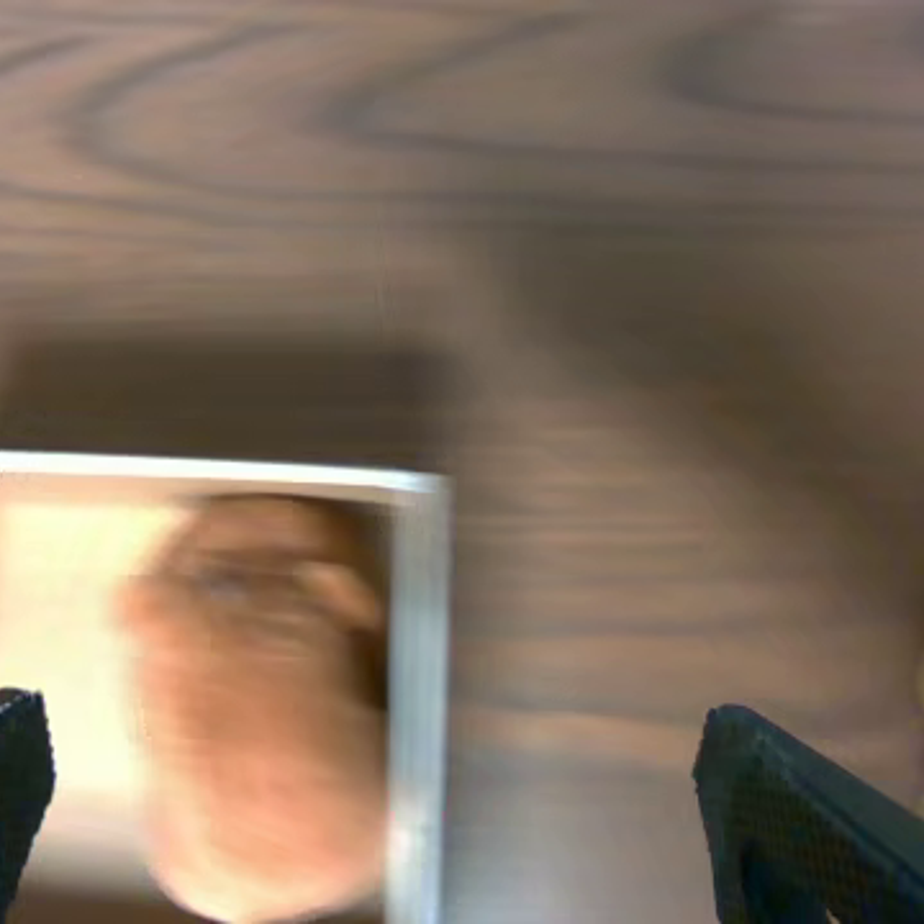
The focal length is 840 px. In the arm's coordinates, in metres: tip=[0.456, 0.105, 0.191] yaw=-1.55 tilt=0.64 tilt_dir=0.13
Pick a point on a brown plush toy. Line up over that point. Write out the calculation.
Brown plush toy: at (252, 617)
Where the gripper would land: (405, 696)
Offset right in the image ≈ -0.041 m
Offset up in the image ≈ 0.019 m
Image right, in the arm's axes = (cos(yaw), sin(yaw)) = (cos(-1.55), sin(-1.55)) = (0.021, -1.000)
Image up, in the arm's axes = (-sin(yaw), cos(yaw)) = (1.000, 0.021)
Move = offset right × image right + offset up × image up = -0.041 × (0.021, -1.000) + 0.019 × (1.000, 0.021) = (0.018, 0.041) m
Goal = tip + move = (0.456, 0.105) + (0.018, 0.041) = (0.474, 0.146) m
Distance to move = √(0.018² + 0.041²) = 0.045 m
Lined up already (within 0.02 m)? 0.045 ≥ 0.02, so no
